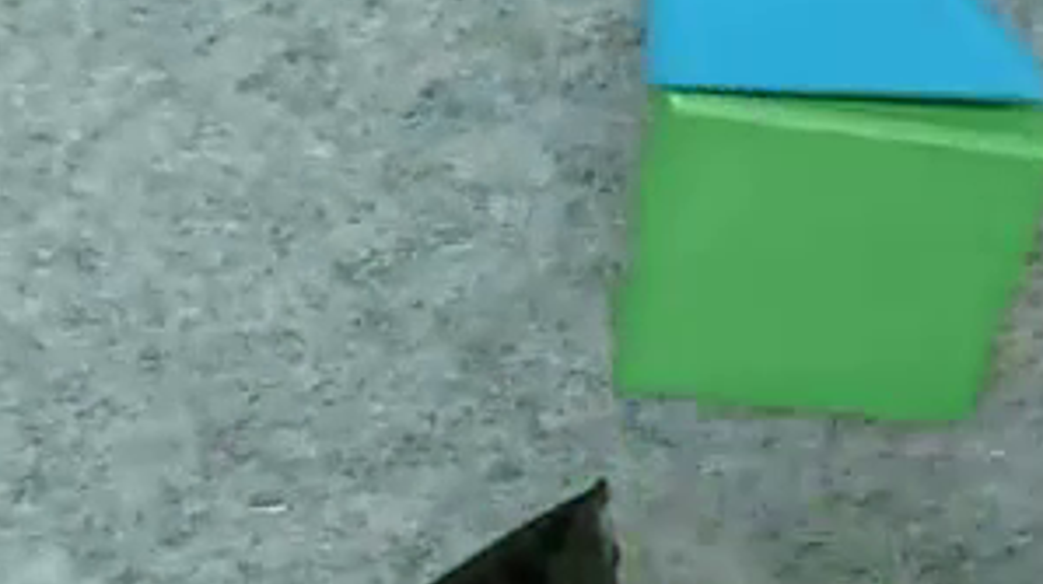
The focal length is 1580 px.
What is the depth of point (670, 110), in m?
0.132
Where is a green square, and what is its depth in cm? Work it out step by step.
Pixel: (827, 250)
Opposite edges: (636, 233), (1023, 268)
Apparent size = √((1023 − 636)² + (268 − 233)²) = 389 px
Real size ≈ 3.5 cm
Depth = focal length × real size ÷ apparent size = 1580 × 3.5 ÷ 389 = 14.2 cm
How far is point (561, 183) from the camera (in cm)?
14.7
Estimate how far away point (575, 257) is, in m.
0.152
